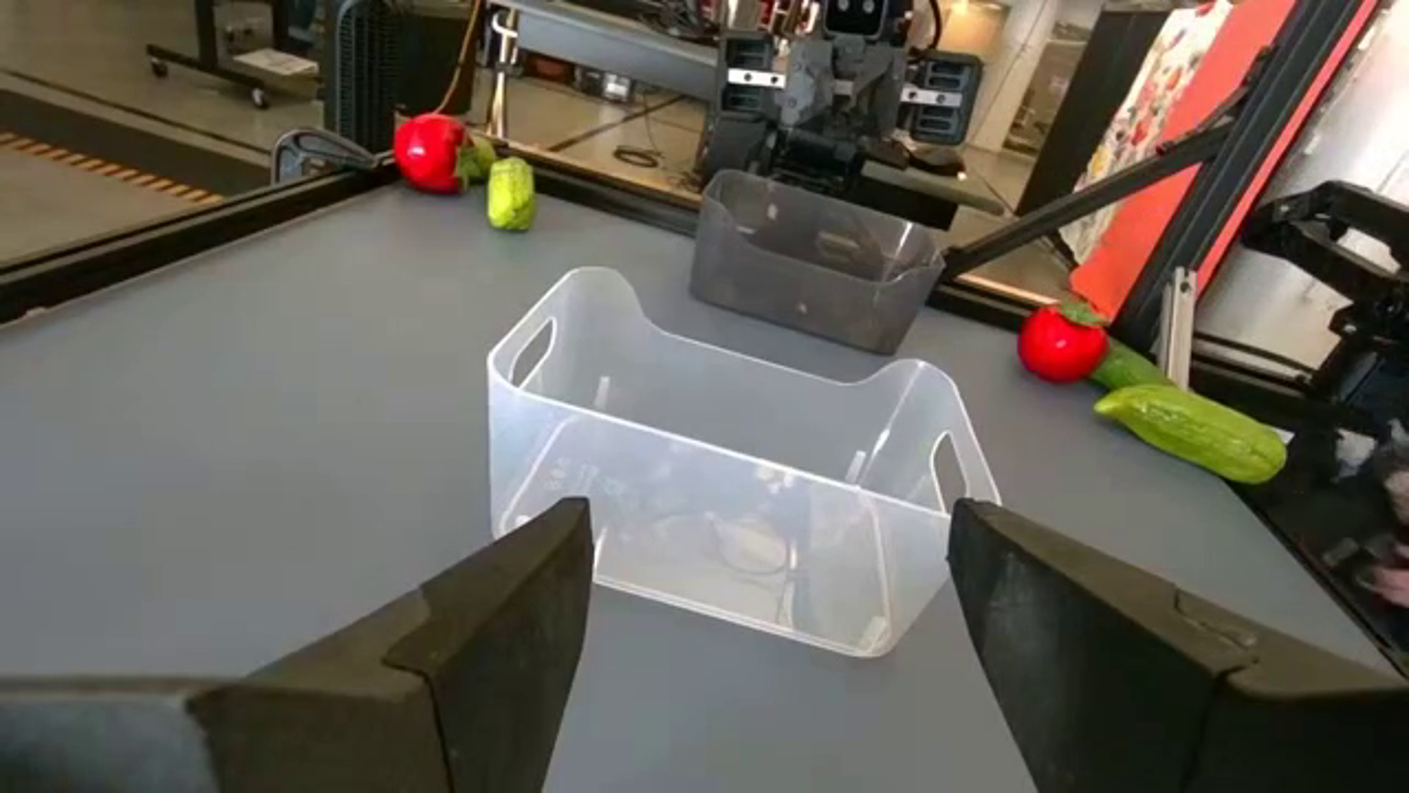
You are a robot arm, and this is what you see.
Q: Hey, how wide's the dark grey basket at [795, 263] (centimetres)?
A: 11.1 centimetres
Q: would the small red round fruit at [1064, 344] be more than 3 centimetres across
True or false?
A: true
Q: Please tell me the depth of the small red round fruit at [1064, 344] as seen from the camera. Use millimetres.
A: 600 millimetres
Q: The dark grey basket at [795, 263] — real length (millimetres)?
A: 182 millimetres
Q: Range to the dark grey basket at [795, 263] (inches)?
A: 21.2 inches
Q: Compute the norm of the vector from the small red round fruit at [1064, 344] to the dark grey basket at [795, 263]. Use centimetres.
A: 24.9 centimetres
